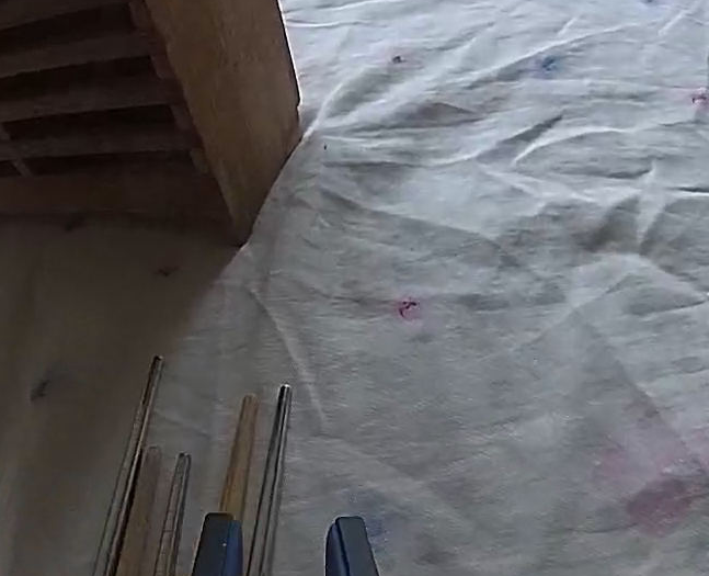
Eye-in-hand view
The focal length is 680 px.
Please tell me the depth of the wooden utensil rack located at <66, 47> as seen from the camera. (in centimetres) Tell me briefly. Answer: Along the camera's viewing axis, the wooden utensil rack located at <66, 47> is 15.7cm out.
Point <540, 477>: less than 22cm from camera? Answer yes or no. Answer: yes
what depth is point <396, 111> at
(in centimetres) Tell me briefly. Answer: Measured from the camera, point <396, 111> is 22.9cm away.
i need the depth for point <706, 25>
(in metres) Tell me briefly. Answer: The range from the camera to point <706, 25> is 0.245m.
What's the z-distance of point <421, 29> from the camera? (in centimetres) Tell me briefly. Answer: Point <421, 29> lies at roughly 26.9cm from the camera.
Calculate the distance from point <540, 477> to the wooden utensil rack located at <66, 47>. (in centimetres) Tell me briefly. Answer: The distance from point <540, 477> to the wooden utensil rack located at <66, 47> is 15.4cm.
